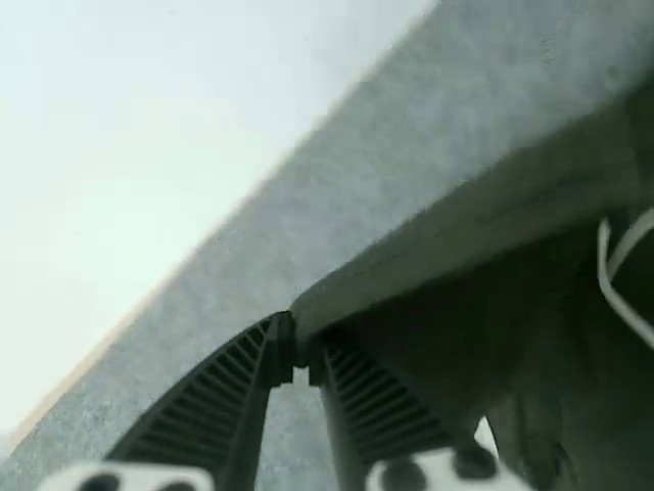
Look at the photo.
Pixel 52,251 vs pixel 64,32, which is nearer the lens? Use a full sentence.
For pixel 52,251 versus pixel 64,32, closer to the camera is pixel 64,32.
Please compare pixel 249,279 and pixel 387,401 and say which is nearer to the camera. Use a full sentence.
Depth-wise, of pixel 249,279 and pixel 387,401, the nearer is pixel 387,401.
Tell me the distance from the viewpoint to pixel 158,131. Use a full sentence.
Pixel 158,131 lies at roughly 37.1 cm from the camera.
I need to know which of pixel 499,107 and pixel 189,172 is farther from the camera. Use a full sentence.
When pixel 499,107 and pixel 189,172 are compared by camera distance, the farther is pixel 189,172.
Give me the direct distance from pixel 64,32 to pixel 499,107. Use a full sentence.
The real-world distance between pixel 64,32 and pixel 499,107 is approximately 29.1 cm.
